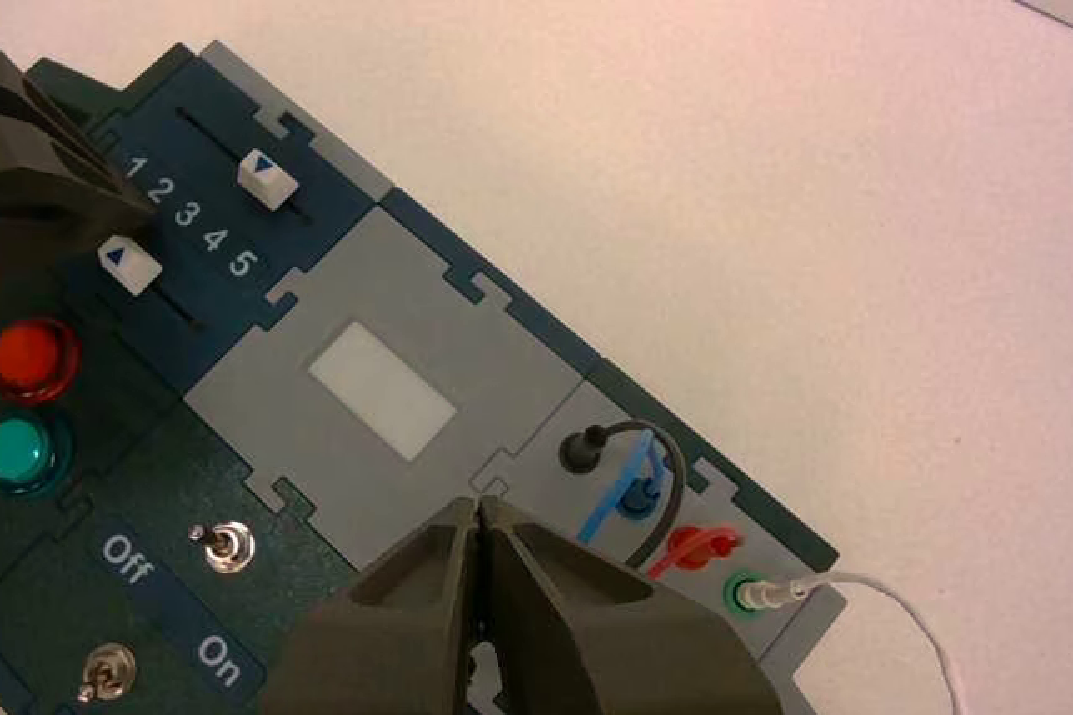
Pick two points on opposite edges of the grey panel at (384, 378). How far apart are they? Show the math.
Real span ≈ 10.9 cm
Opposite edges: (256, 494), (490, 283)
Span in the image = √((490 − 256)² + (494 − 283)²) = 315 px
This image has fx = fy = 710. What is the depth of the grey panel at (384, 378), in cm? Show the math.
Distance = focal length × real span / span in the image = 710 × 10.9 / 315 = 24.6 cm
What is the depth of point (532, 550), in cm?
10.9
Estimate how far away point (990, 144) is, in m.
0.353
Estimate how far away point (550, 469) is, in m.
0.237
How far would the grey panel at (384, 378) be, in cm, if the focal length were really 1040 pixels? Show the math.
Distance = focal length × real span / span in the image = 1040 × 10.9 / 315 = 36.0 cm
